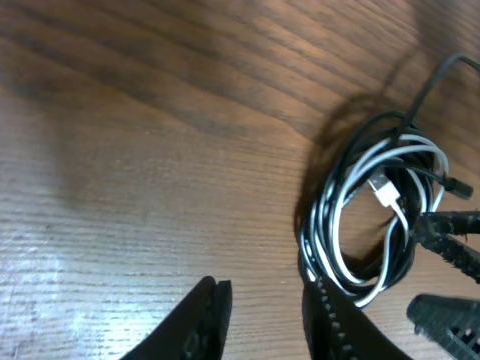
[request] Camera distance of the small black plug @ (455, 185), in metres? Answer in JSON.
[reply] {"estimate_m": 0.233}
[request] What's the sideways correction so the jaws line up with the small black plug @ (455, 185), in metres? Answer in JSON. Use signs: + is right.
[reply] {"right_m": 0.136}
